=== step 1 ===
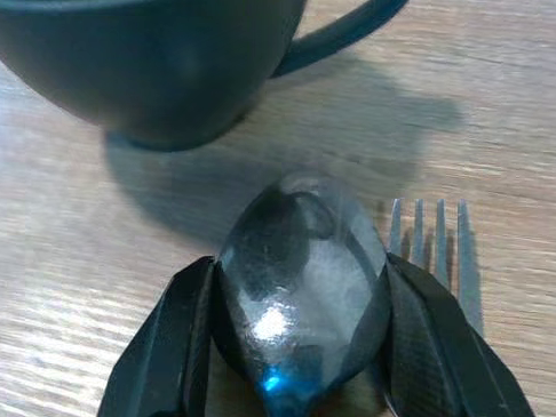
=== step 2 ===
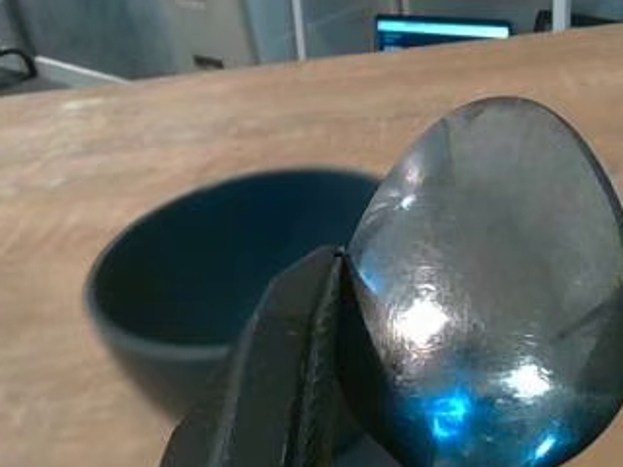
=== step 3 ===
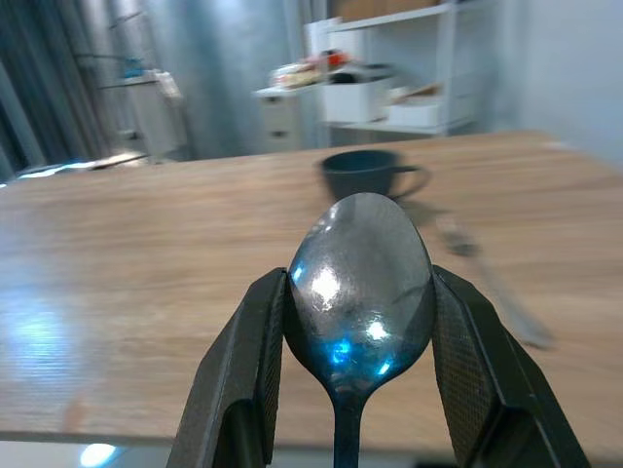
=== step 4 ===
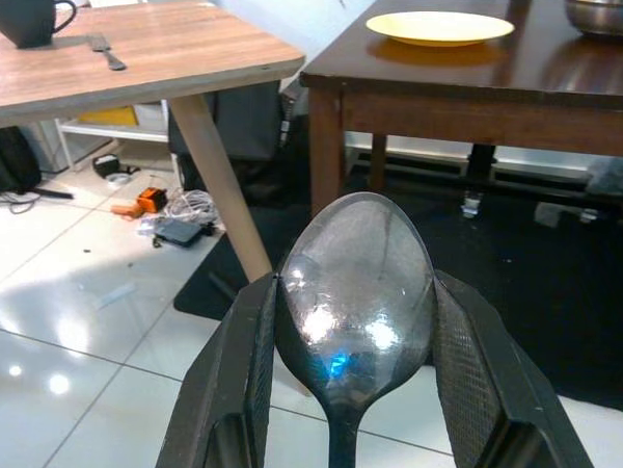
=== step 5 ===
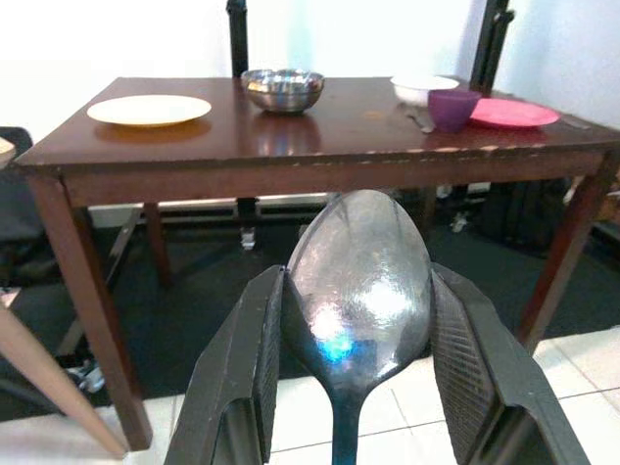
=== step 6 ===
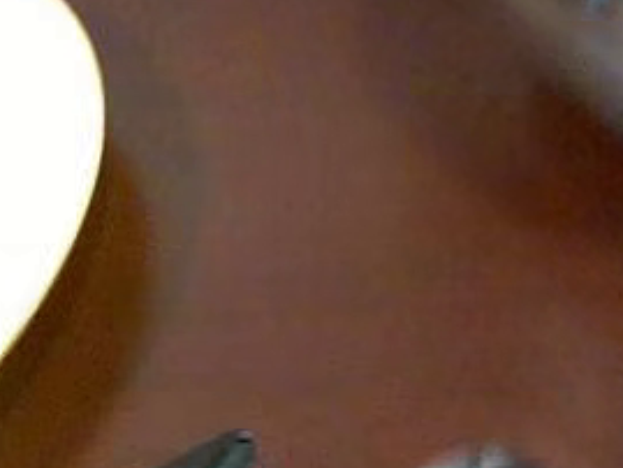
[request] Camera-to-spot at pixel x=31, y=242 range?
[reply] Somewhere near 16.1cm.
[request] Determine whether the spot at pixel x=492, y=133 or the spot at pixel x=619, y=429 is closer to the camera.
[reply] The spot at pixel x=619, y=429 is closer.
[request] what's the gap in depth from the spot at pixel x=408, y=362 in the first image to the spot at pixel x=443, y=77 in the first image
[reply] Approximately 6.7cm.
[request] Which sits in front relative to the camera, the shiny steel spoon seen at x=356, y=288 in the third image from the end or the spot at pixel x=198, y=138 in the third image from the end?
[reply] the shiny steel spoon seen at x=356, y=288 in the third image from the end
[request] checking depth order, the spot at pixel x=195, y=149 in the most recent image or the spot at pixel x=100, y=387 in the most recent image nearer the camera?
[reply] The spot at pixel x=100, y=387 in the most recent image is nearer the lens.
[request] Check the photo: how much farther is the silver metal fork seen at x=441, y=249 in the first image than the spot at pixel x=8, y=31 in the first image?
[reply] My estimate is 3.9cm.
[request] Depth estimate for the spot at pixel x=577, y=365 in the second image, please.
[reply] Roughly 8.9cm.
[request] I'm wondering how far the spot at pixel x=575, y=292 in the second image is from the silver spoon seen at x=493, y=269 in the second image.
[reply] 1.0cm
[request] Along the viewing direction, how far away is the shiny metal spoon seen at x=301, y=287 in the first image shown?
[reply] It's roughly 9.0cm from the lens.
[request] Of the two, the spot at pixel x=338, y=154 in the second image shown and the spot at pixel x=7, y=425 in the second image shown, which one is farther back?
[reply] The spot at pixel x=338, y=154 in the second image shown is deeper.
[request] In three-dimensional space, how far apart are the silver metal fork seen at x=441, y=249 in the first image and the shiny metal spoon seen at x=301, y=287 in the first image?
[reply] I get 4.7cm.
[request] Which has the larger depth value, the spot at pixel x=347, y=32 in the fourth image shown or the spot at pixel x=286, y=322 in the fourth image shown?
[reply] The spot at pixel x=347, y=32 in the fourth image shown, I'd say.
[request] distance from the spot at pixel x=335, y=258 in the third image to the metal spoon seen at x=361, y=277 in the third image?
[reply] Roughly 0.9cm in a straight line.
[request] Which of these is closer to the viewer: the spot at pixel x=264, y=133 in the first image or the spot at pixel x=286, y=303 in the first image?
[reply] I'd say the spot at pixel x=286, y=303 in the first image.
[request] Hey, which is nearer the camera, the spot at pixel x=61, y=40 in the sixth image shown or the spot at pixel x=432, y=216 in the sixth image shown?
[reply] I'd say the spot at pixel x=432, y=216 in the sixth image shown.
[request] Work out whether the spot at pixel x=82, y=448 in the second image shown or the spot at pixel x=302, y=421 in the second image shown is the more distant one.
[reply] My answer is the spot at pixel x=82, y=448 in the second image shown.
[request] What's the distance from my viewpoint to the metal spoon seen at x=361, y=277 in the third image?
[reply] 9.6cm or so.
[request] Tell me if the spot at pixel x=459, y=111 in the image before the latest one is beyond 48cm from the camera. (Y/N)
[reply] Y
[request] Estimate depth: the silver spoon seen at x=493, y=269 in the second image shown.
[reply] Maybe 9.7cm.
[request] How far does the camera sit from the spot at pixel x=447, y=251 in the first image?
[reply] Its depth is about 11.9cm.
